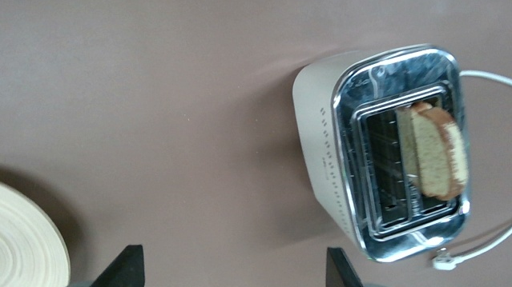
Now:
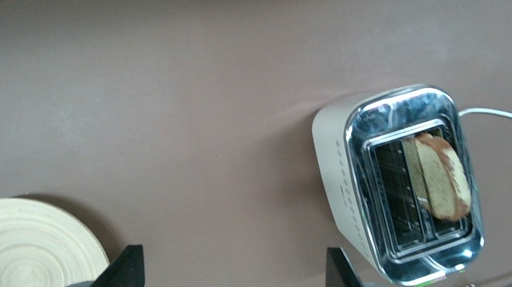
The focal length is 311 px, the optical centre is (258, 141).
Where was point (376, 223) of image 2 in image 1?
[360, 200]
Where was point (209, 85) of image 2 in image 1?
[173, 35]
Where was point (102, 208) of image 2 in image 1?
[52, 178]
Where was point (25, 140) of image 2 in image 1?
out of view
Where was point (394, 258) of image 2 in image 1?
[377, 236]
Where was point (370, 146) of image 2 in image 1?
[361, 117]
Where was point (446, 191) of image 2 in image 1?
[441, 170]
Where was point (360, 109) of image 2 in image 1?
[352, 73]
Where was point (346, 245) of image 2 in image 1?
[324, 216]
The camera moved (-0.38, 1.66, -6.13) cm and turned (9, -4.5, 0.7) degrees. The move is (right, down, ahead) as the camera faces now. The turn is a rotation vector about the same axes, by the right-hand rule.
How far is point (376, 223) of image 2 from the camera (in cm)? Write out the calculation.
In image 1: (360, 200)
Lens distortion: small
Corrected for the turn = (360, 200) rotated by (-9, 4.5, -0.7) degrees = (394, 254)
Disparity in y = 254 - 223 = 31 px
Pixels from centre = 254 - 141 = 113 px
Depth = (focal length * move down - pixels from centre * move ahead) / disparity = (311 * 1.66 - 113 * (-6.13)) / 31 = (516.26 - (-692.69)) / 31 = 1208.95 / 31 = 39.0 cm
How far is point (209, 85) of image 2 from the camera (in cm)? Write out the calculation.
In image 1: (173, 35)
Lens distortion: small
Corrected for the turn = (173, 35) rotated by (-9, 4.5, -0.7) degrees = (201, 89)
Disparity in x = 201 - 209 = -8 px, too small to triangulate
Depth ~ 52.9 cm
